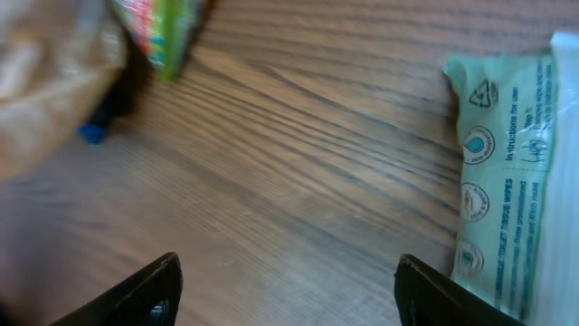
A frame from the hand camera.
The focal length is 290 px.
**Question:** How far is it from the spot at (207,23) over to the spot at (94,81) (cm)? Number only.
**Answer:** 7.8

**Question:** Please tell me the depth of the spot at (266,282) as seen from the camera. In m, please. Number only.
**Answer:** 0.180

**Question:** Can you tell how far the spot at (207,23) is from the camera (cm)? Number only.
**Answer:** 18.3

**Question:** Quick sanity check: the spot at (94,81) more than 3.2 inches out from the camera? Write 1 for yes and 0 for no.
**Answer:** 1

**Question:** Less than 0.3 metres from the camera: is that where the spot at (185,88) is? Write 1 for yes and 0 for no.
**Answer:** 1

